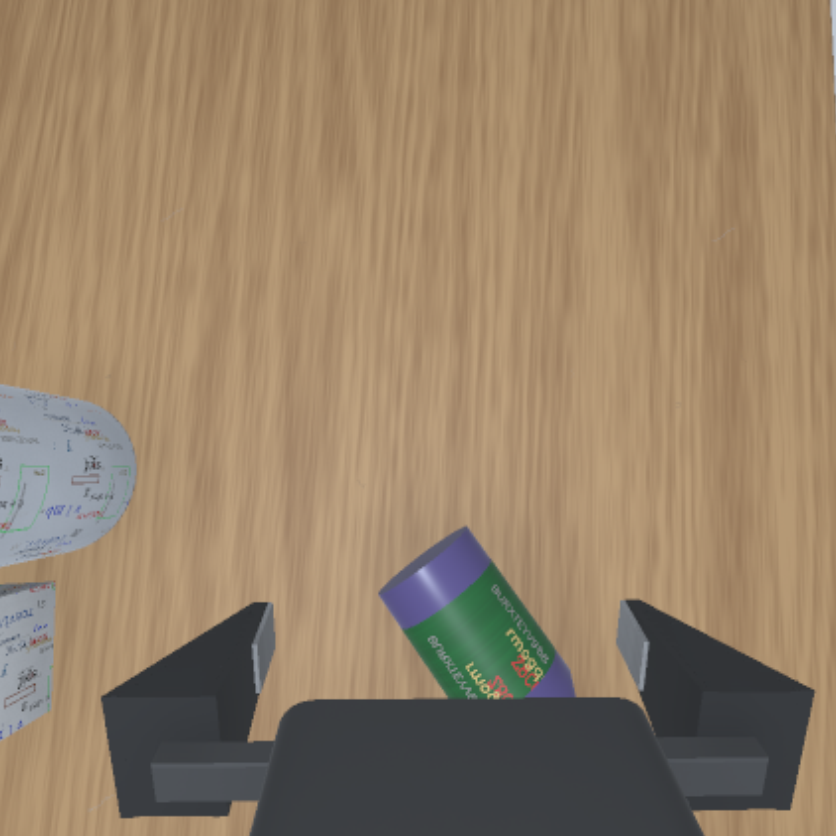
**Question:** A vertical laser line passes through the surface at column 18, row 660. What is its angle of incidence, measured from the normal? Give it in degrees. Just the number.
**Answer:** 90

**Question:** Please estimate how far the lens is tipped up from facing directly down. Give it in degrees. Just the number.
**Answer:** 6

